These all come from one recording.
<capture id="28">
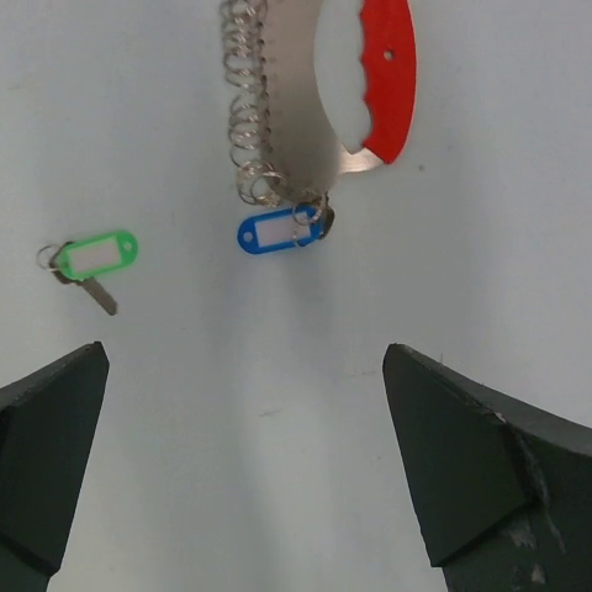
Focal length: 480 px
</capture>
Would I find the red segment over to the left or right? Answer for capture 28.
Right
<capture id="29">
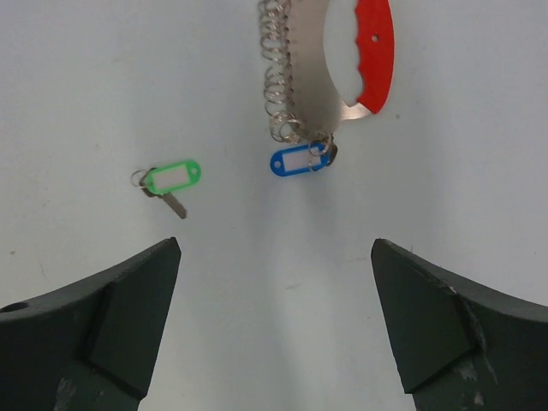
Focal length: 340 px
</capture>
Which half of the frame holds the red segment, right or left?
Right
